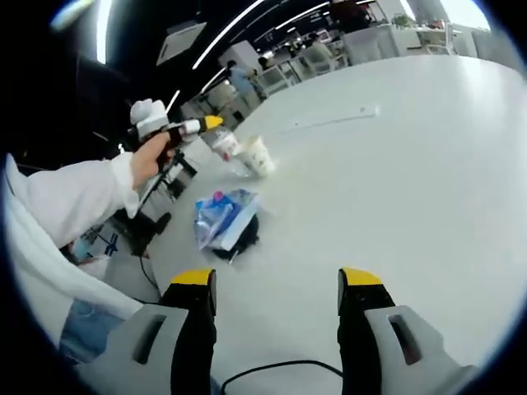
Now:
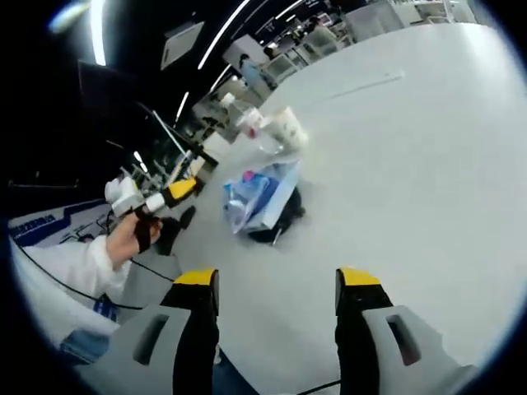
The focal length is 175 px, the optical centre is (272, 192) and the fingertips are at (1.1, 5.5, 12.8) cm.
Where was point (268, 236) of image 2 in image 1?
[227, 255]
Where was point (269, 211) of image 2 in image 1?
[228, 235]
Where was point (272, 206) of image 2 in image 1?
[231, 231]
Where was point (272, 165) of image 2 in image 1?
[239, 191]
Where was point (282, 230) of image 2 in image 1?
[239, 252]
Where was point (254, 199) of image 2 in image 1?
[218, 222]
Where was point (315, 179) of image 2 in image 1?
[274, 210]
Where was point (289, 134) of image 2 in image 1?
[257, 163]
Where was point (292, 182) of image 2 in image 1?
[250, 213]
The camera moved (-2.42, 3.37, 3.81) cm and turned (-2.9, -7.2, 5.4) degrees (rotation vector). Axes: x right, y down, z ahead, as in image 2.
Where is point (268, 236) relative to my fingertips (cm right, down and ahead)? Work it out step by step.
Match in image 1: (227, 255)
Lens distortion: too large to triangulate
Depth ≈ 25.0 cm
Right of the camera ≈ -0.7 cm
Down from the camera ≈ 6.4 cm
Offset = (right, down, depth) − fingertips = (-0.7, 6.4, 25.0) − (1.1, 5.5, 12.8) = (-1.8, 0.9, 12.2) cm
Between the fingers? no
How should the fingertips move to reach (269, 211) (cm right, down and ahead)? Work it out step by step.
Match in image 1: (228, 235)
Lens distortion: too large to triangulate
Depth ≈ 20.6 cm
Right of the camera = (x − centre x) × depth / focal length = (269 − 272) × 20.6 / 175 = -0.4 cm
Down from the camera = (y − centre y) × depth / focal length = (211 − 192) × 20.6 / 175 = 2.2 cm
Offset = (right, down, depth) − fingertips = (-0.4, 2.2, 20.6) − (1.1, 5.5, 12.8) = (-1.5, -3.3, 7.8) cm
Between the fingers? no
